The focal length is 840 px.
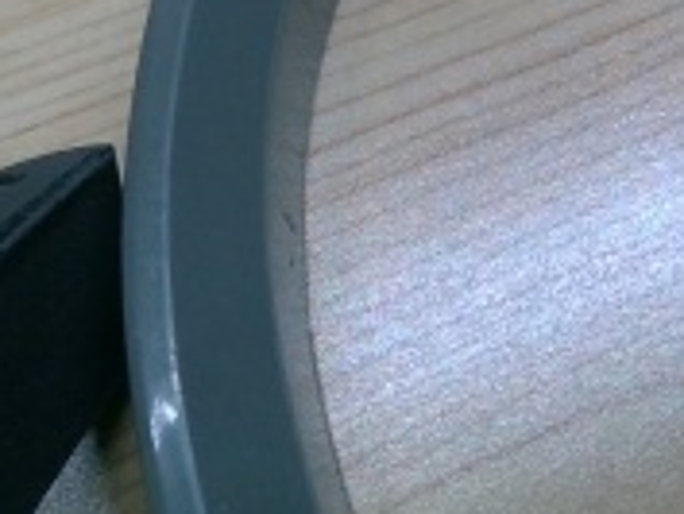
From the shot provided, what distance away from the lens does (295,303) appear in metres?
0.091

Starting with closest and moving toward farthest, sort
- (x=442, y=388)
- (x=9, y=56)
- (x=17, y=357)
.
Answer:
1. (x=17, y=357)
2. (x=442, y=388)
3. (x=9, y=56)

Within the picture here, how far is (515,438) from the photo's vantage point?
91mm

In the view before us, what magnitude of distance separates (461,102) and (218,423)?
0.051 metres

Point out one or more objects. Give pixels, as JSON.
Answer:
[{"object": "grey ring", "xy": [214, 245]}]

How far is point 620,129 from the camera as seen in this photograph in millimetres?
101

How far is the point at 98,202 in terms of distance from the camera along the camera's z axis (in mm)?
83

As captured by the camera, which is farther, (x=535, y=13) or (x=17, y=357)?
(x=535, y=13)

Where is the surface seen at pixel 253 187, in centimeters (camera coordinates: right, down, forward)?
(-0.8, -0.7, 8.5)

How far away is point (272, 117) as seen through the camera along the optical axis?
0.292 feet

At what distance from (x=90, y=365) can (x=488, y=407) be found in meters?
0.040

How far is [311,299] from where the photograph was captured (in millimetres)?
100

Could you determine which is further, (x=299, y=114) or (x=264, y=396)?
(x=299, y=114)

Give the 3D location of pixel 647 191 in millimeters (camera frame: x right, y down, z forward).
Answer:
(37, -8, 97)

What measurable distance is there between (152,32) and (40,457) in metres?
0.042

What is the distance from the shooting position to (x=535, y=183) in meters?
0.100

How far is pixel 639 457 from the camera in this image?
8.8 centimetres
